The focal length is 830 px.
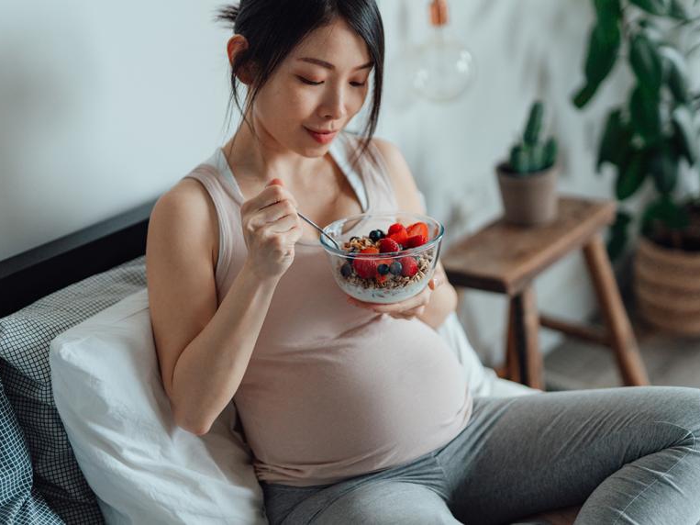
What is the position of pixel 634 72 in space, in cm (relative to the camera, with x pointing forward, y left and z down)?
(220, -76, -51)

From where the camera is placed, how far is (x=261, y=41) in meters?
1.15

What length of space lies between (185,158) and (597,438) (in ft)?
2.90

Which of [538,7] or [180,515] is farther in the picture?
[538,7]

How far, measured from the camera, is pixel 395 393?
1247mm

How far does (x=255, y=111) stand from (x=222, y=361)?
15.6 inches

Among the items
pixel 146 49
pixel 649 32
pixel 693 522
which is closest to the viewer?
pixel 693 522

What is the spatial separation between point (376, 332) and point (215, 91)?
0.61m

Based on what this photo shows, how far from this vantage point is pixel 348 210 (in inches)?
53.8

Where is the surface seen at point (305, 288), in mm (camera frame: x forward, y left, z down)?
(1254, 67, 40)

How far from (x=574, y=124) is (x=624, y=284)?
0.73 m

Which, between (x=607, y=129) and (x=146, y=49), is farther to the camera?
(x=607, y=129)

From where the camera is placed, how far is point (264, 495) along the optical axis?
4.26 ft

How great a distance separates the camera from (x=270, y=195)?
3.58 ft

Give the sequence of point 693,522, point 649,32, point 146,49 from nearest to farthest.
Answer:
point 693,522
point 146,49
point 649,32

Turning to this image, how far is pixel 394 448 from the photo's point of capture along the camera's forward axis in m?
1.23

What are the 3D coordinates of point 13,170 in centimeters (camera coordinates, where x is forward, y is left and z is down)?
(130, 53, -14)

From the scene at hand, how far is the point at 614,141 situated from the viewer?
242 centimetres

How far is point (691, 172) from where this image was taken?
2933mm

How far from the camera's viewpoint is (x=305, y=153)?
1.23m

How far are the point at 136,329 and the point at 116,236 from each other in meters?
0.24

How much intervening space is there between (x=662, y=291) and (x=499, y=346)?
555 millimetres

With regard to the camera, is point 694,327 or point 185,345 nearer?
point 185,345
